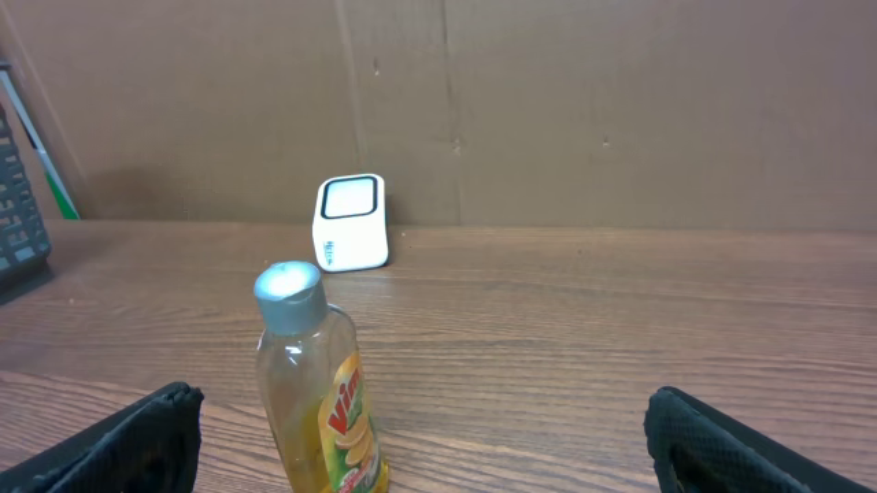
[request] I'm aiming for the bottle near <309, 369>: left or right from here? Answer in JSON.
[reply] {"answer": "left"}
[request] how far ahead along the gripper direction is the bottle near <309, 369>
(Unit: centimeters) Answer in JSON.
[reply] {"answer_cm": 9.6}
